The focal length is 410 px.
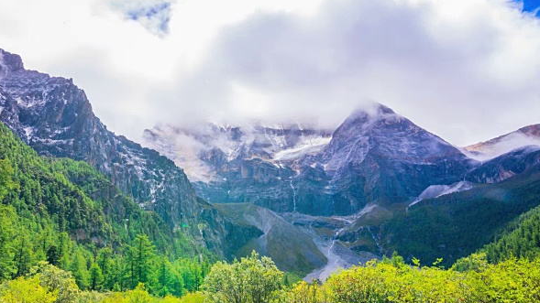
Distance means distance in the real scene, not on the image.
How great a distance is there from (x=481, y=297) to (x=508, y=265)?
371 centimetres

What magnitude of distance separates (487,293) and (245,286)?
23.8m

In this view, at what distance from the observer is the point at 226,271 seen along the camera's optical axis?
4575 centimetres

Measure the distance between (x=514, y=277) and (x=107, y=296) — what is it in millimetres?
47791

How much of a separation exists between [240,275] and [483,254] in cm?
2461

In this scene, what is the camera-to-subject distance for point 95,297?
57473 millimetres

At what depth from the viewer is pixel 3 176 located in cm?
5261

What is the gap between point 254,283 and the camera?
45.0 m

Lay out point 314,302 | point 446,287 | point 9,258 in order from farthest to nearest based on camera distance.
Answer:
point 9,258 → point 314,302 → point 446,287

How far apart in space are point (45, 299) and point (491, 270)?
4171 centimetres

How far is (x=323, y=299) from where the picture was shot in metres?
44.7

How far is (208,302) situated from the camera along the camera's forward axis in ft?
152

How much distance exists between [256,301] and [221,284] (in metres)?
4.37

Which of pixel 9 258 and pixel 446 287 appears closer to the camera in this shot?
pixel 446 287

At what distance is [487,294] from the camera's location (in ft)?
113

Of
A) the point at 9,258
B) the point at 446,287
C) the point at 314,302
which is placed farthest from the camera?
the point at 9,258

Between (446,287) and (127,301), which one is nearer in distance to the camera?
(446,287)

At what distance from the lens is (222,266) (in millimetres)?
47076

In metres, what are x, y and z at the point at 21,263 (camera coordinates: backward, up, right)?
(-79.38, -21.68, -48.10)

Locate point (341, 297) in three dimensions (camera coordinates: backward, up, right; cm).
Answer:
(-4034, -1454, 714)

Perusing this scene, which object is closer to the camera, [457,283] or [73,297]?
[457,283]

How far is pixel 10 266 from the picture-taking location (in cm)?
6575

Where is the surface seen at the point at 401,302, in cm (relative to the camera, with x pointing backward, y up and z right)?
(-3566, -1337, 1158)
